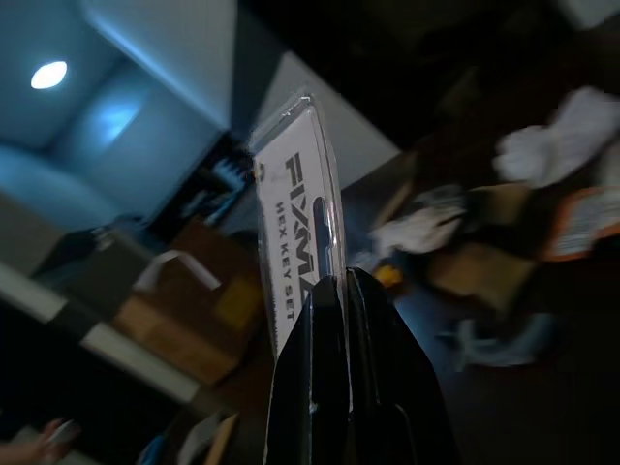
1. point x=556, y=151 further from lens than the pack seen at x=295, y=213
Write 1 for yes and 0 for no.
1
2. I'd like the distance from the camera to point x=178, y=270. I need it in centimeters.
70.3
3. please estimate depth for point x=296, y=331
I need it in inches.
3.3
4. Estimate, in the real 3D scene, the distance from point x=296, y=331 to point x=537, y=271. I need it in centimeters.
23.3
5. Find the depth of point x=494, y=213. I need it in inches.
13.1
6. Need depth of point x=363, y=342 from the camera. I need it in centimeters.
7.6
